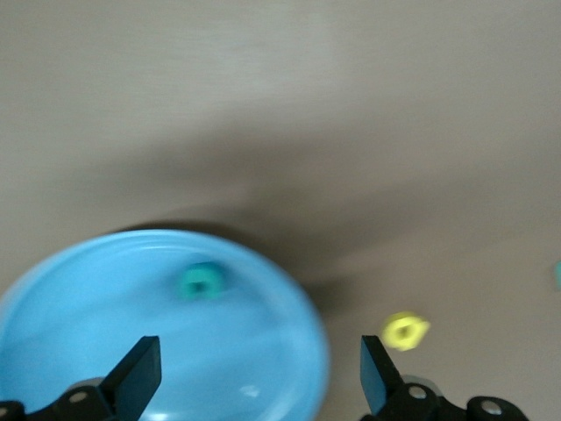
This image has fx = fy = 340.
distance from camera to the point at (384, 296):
23.8 centimeters
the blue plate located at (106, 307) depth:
20.9 centimeters
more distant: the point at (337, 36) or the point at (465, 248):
the point at (465, 248)
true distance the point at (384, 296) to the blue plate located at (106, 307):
18.3 centimeters
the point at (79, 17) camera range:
17.2 centimeters
